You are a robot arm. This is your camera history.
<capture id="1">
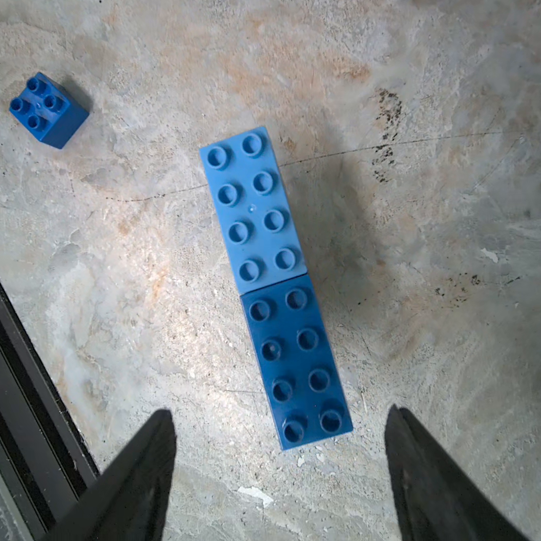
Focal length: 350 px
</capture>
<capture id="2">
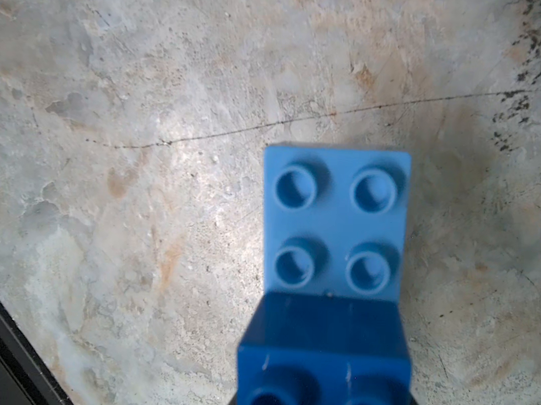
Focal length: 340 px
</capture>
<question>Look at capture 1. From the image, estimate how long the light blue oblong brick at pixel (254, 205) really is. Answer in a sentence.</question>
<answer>Based on the photo, the length of the light blue oblong brick at pixel (254, 205) is estimated at 62 millimetres.</answer>
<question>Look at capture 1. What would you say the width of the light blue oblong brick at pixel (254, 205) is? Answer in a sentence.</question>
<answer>To fit around the light blue oblong brick at pixel (254, 205), the fingers should spread 31 millimetres.</answer>
